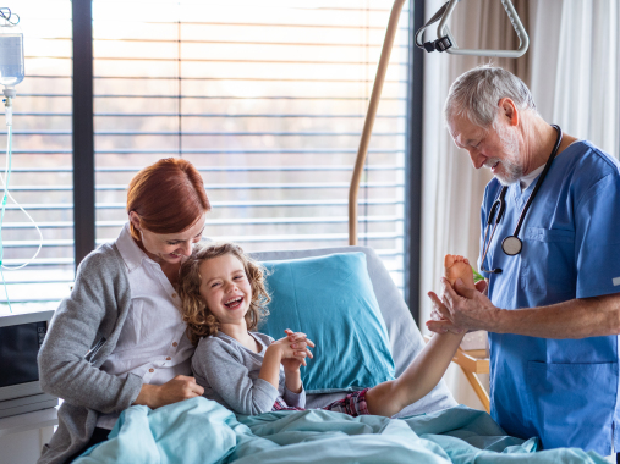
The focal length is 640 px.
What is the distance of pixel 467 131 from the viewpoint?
5.26 feet

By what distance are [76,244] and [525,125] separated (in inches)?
79.6

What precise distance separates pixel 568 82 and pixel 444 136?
1.84 feet

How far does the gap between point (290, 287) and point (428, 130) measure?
1.34 m

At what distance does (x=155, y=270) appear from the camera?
172 cm

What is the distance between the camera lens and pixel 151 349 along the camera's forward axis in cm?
169

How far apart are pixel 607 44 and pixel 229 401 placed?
2.23m

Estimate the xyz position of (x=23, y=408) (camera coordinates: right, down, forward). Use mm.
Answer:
(-870, 537, 1909)

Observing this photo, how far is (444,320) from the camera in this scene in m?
1.72

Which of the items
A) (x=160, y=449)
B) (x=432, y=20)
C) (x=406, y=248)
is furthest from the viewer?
(x=406, y=248)

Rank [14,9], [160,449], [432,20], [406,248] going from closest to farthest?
[160,449] < [432,20] < [14,9] < [406,248]

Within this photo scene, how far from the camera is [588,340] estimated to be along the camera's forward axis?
60.1 inches

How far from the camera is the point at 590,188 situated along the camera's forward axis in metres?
1.45

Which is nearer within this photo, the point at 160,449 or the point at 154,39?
the point at 160,449

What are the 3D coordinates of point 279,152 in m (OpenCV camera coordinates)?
(-0.14, -0.38, 3.01)

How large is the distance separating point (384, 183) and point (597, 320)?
182 cm

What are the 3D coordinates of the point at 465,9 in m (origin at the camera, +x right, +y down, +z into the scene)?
(0.68, -0.98, 2.83)

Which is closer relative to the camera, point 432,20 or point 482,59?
point 432,20

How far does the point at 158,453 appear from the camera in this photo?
1.30 meters

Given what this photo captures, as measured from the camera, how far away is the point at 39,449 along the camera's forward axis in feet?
6.13

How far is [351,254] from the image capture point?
7.41 ft

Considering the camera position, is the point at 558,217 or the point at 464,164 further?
the point at 464,164

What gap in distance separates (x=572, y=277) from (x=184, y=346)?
1022mm
